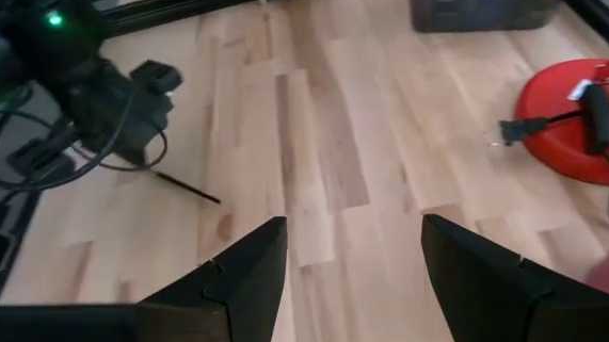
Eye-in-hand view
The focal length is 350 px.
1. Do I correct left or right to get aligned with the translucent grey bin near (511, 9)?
right
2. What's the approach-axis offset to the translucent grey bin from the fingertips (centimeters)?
37.1
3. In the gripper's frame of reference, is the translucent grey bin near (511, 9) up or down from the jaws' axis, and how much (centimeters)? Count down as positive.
-9.1
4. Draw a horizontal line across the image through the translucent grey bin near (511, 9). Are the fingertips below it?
yes
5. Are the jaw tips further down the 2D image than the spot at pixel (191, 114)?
yes
